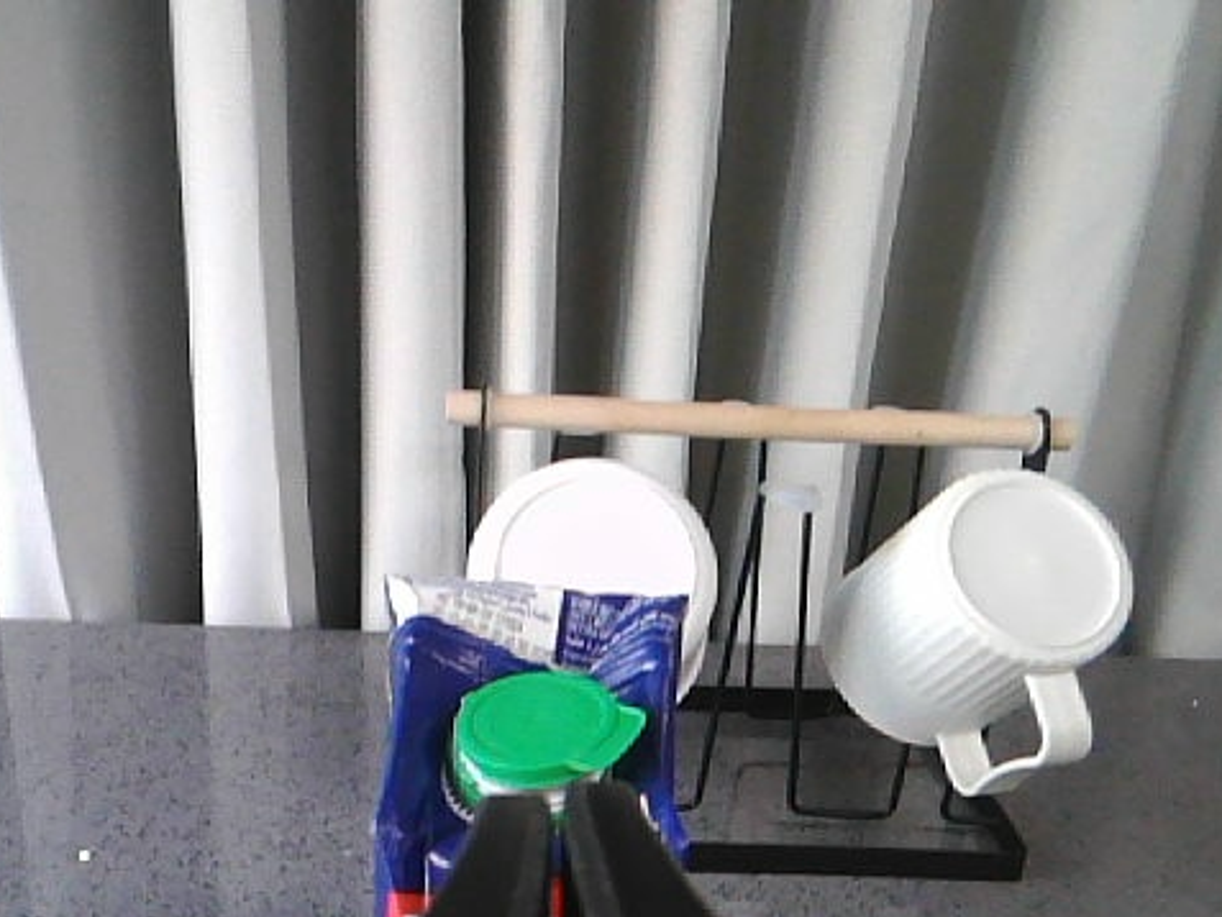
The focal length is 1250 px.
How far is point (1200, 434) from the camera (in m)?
0.680
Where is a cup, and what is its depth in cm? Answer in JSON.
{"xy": [969, 621], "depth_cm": 41.8}
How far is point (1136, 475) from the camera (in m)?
0.687
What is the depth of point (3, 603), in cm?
66.5
